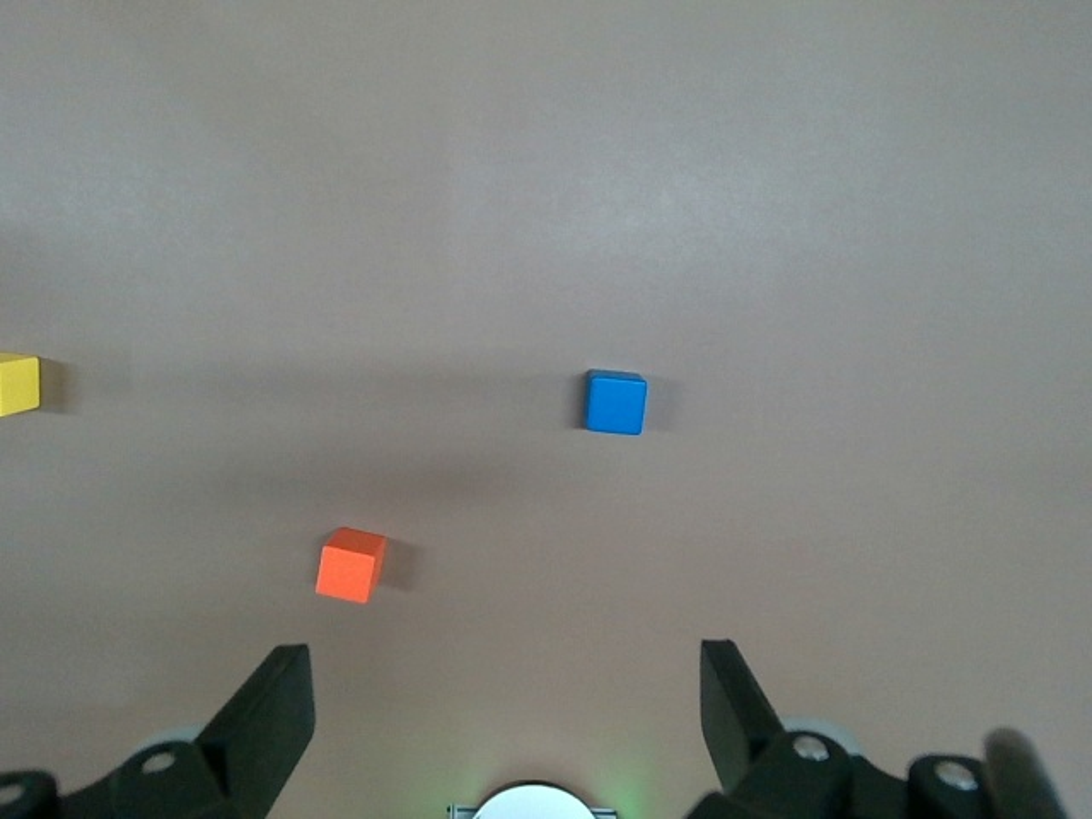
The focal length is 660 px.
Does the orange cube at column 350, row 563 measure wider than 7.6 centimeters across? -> no
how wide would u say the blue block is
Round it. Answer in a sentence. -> It's about 5 centimeters across.
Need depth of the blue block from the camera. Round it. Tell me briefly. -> About 58 centimeters.
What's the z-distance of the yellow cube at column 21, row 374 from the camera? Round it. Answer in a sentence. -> That's 60 centimeters.
